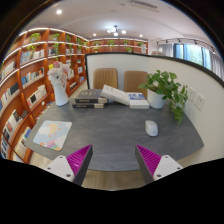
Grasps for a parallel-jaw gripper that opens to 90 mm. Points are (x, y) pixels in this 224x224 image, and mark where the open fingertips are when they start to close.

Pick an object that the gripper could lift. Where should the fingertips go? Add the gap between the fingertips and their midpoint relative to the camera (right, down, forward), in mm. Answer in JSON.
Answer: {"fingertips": [[143, 128], [158, 132]], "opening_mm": 87, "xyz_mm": [202, 98, 416]}

